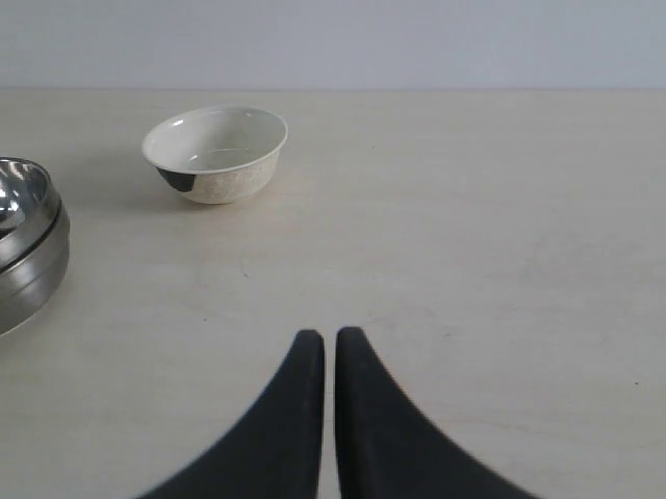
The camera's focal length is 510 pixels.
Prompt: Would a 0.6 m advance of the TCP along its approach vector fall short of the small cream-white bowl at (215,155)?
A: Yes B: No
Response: B

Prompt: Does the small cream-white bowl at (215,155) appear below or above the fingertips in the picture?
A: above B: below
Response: A

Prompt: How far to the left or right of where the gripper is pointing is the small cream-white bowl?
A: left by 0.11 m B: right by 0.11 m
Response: A

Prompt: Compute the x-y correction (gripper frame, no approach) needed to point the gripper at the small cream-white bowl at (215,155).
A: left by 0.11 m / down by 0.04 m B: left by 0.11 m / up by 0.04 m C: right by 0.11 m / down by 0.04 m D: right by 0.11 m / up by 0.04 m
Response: A

